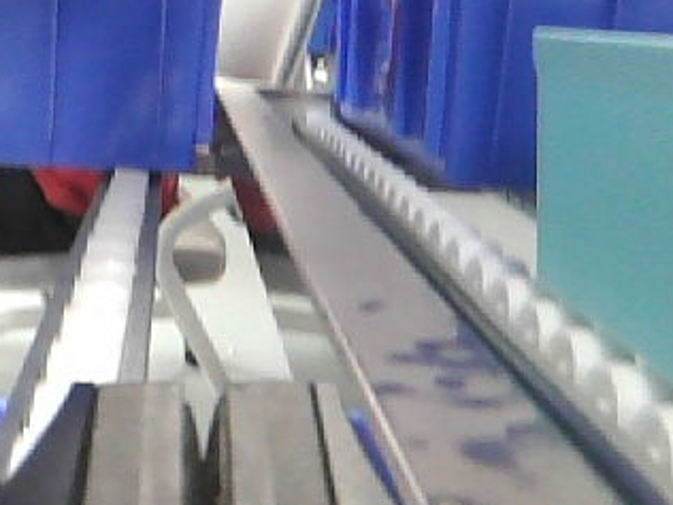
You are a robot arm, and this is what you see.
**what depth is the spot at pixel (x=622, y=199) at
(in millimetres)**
395 millimetres

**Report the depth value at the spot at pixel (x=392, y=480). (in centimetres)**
27.6 centimetres

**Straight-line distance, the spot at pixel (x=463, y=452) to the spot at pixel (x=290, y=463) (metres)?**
0.189 metres

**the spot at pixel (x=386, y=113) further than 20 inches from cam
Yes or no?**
Yes

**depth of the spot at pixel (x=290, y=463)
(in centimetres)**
9.6 centimetres

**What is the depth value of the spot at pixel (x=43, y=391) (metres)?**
0.326 metres

